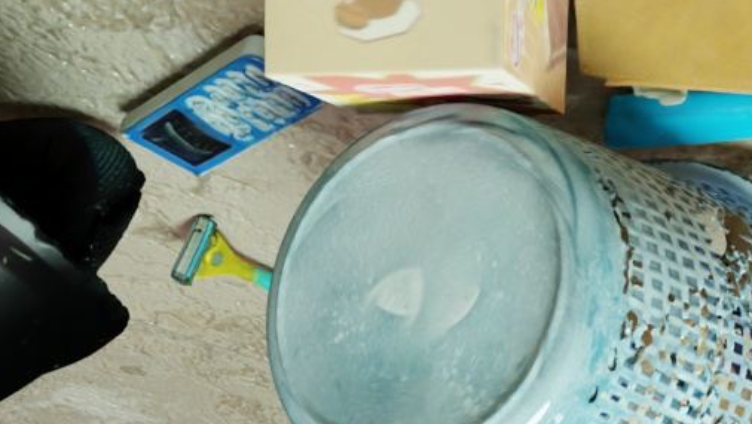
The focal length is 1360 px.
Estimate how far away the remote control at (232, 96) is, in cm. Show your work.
Edges: (121, 129), (262, 41)
True size across the line of sight ≈ 8.4 cm
Size in pixels = √((262 - 121)² + (129 - 41)²) = 166 px
Depth = focal length × true size / size in pixels = 1360 × 8.4 / 166 = 68.8 cm
